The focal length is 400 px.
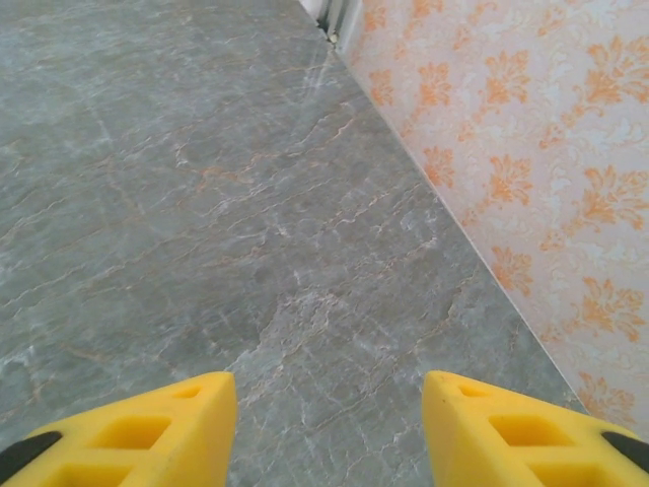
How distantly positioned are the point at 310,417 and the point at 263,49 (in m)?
0.384

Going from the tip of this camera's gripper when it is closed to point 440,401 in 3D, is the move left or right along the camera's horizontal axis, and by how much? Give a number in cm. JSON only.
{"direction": "right", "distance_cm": 2.2}

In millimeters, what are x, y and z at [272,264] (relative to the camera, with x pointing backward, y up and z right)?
(-300, -18, -43)

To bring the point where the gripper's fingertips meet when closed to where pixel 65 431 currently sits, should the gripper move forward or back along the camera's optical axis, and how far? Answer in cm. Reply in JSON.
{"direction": "back", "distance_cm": 2.9}

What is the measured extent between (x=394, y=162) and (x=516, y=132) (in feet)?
0.381

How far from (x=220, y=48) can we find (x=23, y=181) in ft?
0.786

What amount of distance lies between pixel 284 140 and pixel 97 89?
16.6 cm

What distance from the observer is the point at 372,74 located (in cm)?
52.5

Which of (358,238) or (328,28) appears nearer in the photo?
(358,238)

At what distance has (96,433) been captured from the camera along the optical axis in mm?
65

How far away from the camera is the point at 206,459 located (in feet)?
0.241

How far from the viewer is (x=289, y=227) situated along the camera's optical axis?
0.323m

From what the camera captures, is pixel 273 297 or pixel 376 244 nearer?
pixel 273 297

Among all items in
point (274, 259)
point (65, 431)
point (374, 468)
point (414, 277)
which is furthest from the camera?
point (414, 277)

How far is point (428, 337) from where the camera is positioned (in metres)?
0.305

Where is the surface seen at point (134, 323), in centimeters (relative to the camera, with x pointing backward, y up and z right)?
(-24.9, -5.2, -12.3)

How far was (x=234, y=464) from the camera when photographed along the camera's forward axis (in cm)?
22.4

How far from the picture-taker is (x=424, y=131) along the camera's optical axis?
1.537 ft

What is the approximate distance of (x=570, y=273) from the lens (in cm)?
35.3

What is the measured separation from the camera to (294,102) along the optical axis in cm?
40.8

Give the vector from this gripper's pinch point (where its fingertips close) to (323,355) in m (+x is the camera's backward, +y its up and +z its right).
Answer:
(-0.180, -0.045, -0.004)

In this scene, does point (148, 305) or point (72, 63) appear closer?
point (148, 305)

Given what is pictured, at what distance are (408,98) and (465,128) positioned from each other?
0.096 metres

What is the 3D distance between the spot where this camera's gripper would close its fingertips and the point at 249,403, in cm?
17.1

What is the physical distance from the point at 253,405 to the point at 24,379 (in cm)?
12.6

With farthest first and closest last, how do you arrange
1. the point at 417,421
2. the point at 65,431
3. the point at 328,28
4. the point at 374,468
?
the point at 328,28 > the point at 417,421 > the point at 374,468 > the point at 65,431

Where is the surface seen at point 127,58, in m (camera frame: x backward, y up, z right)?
(-0.373, 0.173, -0.191)
